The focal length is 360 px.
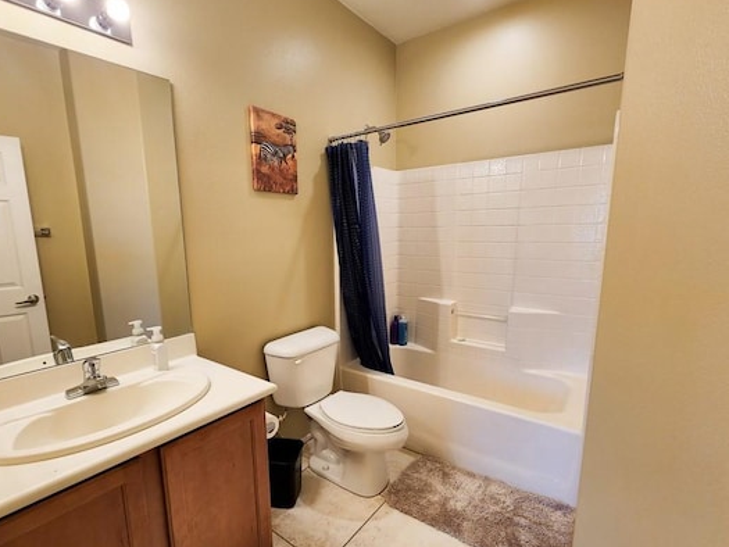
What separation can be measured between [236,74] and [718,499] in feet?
6.97

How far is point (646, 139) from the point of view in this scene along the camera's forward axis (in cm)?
99

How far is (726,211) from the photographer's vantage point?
0.80 meters

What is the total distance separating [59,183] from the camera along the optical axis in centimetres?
114

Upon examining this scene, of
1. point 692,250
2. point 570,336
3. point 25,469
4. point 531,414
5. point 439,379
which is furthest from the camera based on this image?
point 439,379

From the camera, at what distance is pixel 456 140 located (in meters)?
2.57

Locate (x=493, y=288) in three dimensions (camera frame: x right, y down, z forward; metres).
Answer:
(0.85, 0.11, 2.46)

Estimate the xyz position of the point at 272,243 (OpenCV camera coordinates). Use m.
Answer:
(-0.49, -0.15, 1.87)

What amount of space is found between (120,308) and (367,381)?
144 centimetres

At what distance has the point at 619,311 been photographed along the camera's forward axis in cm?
106

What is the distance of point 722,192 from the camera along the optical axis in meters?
0.81

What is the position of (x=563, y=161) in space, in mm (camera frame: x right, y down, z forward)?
(1141, -638, 2204)

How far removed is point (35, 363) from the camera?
42.4 inches

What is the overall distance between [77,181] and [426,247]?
209 cm

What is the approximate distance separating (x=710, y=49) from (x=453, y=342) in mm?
1970

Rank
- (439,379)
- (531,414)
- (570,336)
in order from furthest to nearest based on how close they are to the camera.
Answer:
1. (439,379)
2. (570,336)
3. (531,414)

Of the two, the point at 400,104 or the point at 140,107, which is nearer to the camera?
the point at 140,107

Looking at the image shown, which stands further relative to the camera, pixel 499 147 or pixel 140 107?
pixel 499 147

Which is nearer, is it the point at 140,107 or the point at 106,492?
the point at 106,492

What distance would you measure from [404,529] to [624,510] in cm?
87

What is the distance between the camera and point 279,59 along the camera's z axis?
1.85 m

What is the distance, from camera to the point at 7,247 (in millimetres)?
1030

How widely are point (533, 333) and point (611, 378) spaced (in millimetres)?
1249
